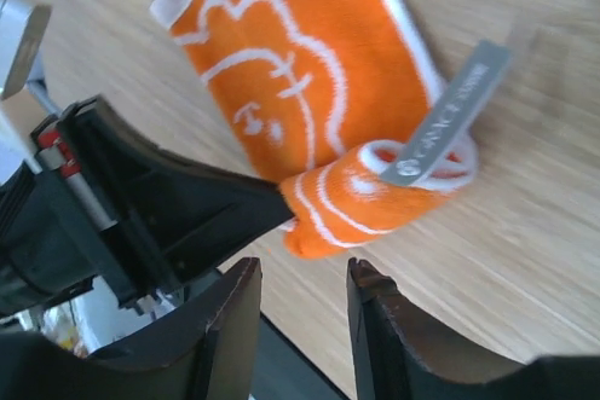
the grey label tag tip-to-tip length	6.1 centimeters
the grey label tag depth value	17.0 centimeters
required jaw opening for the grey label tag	1.4 centimeters
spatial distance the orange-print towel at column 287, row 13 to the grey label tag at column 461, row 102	10.7 centimeters
